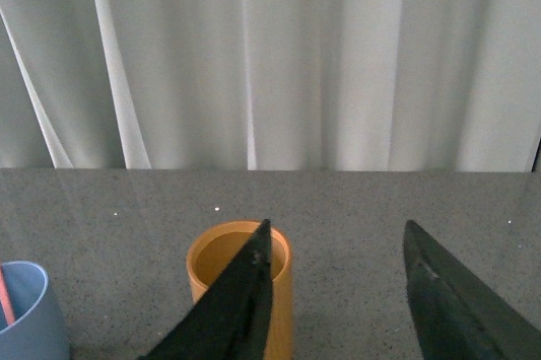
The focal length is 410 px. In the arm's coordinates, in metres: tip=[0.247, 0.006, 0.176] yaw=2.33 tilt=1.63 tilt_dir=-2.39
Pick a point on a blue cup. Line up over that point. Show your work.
Blue cup: pixel (28, 348)
Going straight down, the gripper lands: below the image
Offset right in the image ≈ -0.216 m
Offset up in the image ≈ 0.120 m
Image right, in the arm's axes = (cos(yaw), sin(yaw)) = (cos(2.33), sin(2.33)) = (-0.688, 0.725)
Image up, in the arm's axes = (-sin(yaw), cos(yaw)) = (-0.725, -0.688)
Move = offset right × image right + offset up × image up = -0.216 × (-0.688, 0.725) + 0.120 × (-0.725, -0.688) = (0.062, -0.239) m
Goal = tip + move = (0.247, 0.006) + (0.062, -0.239) = (0.309, -0.233) m
Distance to move = √(0.062² + (-0.239)²) = 0.247 m
Lined up to begin with (within 0.02 m)? 0.247 ≥ 0.02, so no
